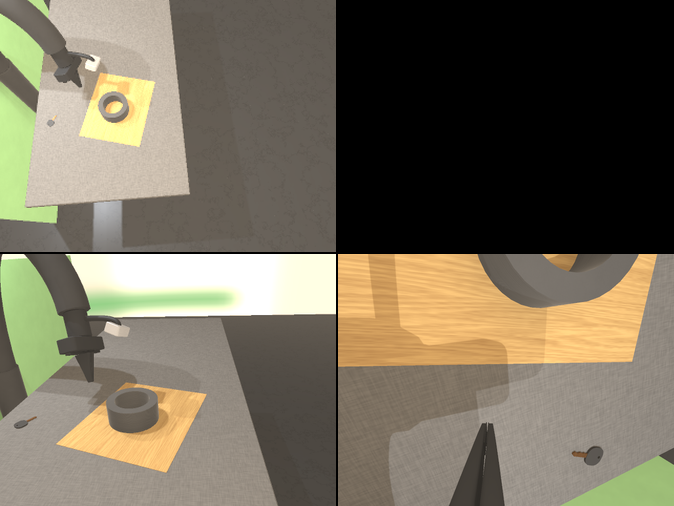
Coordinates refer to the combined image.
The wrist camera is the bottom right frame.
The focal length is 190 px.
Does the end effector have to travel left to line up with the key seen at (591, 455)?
no
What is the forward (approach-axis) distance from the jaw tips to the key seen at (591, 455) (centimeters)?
5.5
